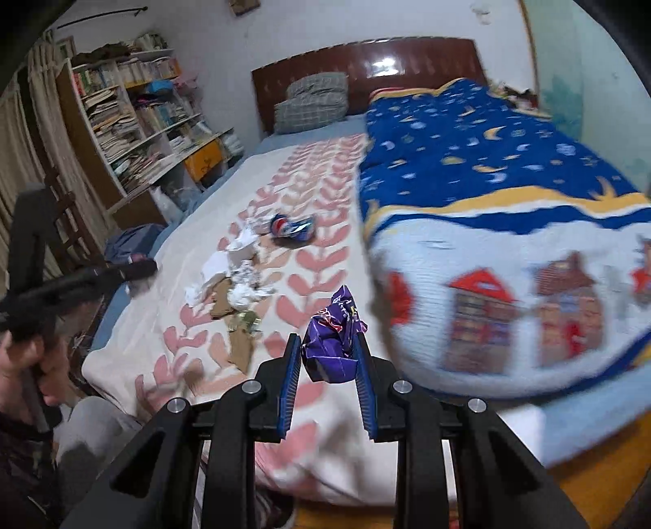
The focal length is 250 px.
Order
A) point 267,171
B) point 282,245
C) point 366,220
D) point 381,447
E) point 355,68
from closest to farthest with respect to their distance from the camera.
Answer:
point 381,447 → point 366,220 → point 282,245 → point 267,171 → point 355,68

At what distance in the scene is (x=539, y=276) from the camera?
0.607ft

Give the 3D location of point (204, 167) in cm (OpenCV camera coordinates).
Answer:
(-83.8, -78.7, 148.6)

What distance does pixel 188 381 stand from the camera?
326 millimetres

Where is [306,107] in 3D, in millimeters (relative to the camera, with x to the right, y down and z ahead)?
(-117, -1066, 1295)

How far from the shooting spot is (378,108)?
3.769 feet

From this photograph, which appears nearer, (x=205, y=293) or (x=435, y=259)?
(x=435, y=259)

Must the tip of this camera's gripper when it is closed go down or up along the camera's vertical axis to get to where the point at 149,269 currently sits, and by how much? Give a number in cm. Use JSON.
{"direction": "up", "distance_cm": 4.7}

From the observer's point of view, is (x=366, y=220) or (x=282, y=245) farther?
(x=282, y=245)

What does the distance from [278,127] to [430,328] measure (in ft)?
5.535

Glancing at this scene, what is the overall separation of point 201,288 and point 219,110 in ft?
6.818

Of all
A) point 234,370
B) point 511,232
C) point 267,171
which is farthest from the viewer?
point 267,171

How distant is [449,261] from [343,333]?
14.7cm

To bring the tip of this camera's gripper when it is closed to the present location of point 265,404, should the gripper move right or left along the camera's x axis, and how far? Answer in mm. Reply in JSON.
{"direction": "left", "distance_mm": 20}

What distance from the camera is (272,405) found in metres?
0.071

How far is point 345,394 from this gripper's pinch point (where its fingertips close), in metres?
0.151

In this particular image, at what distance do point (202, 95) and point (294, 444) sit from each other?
254.4cm

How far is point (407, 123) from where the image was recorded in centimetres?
70.5

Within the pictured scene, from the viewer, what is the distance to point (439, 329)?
187 millimetres

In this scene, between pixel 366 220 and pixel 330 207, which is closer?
pixel 366 220

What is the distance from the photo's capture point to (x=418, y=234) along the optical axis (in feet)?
0.847

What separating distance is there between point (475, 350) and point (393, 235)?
15.6 cm

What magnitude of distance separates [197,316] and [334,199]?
1.446 feet

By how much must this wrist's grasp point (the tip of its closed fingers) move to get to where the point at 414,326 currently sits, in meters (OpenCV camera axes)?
(0.072, 0.001, 0.068)

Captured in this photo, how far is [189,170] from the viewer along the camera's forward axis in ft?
4.434

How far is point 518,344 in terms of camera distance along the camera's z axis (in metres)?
0.165

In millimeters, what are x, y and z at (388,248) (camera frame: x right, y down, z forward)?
(67, -34, 265)
